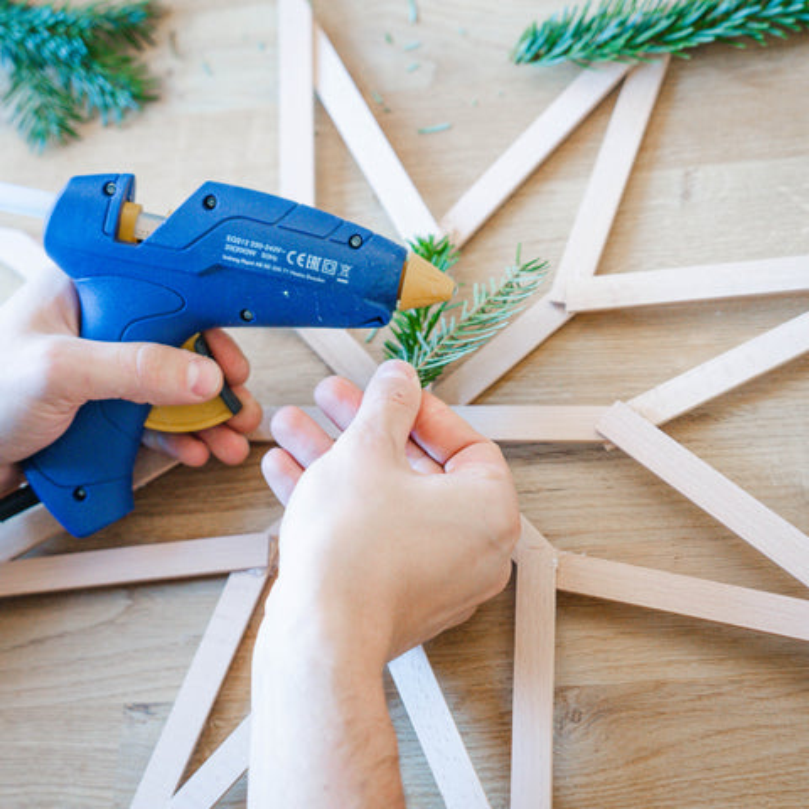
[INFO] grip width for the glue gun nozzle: 2.1 cm
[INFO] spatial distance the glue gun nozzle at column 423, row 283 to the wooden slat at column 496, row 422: 8.9 cm
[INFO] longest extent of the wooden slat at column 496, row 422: 16.2 cm
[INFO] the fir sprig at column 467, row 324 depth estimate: 50.6 cm
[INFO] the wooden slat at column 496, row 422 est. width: 1.7 cm
